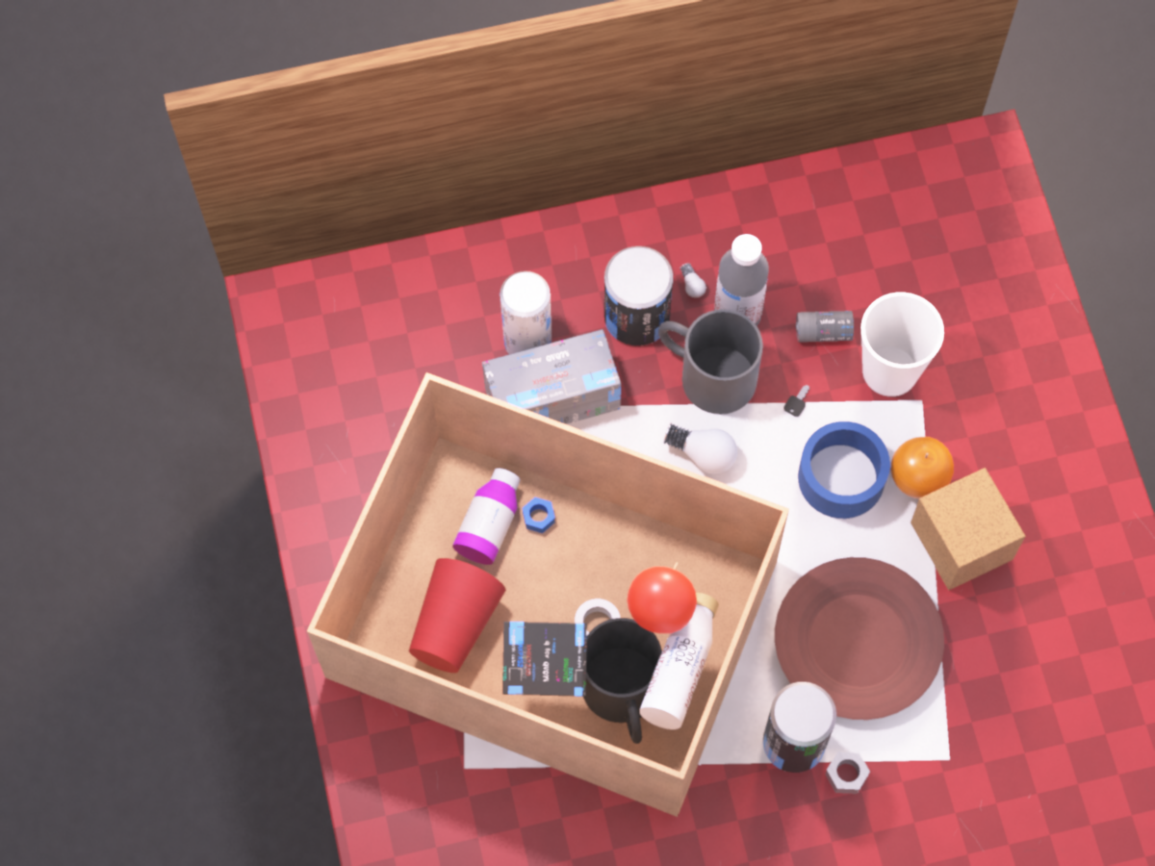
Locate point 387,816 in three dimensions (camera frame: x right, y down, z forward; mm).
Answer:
(-197, 398, 2446)

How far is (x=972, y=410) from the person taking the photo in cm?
260.8

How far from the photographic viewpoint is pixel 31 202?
3.59m

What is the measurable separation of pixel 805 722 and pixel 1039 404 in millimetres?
498

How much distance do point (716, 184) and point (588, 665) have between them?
1.945ft

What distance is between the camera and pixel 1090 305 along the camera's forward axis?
11.546 ft

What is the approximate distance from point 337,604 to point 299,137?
534mm

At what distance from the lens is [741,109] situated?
276.3 cm

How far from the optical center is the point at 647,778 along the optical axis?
7.689 feet

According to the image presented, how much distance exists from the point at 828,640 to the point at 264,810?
3.476 ft

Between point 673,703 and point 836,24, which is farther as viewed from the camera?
point 836,24

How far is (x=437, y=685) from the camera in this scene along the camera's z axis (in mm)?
2334

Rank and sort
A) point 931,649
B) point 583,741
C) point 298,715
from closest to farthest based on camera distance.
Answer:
1. point 583,741
2. point 931,649
3. point 298,715

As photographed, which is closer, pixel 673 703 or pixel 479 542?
pixel 673 703

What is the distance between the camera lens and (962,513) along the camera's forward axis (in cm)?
248.1

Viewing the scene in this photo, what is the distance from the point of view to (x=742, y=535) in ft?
8.20

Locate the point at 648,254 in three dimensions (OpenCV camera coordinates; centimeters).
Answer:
(7.7, -19.4, 255.9)
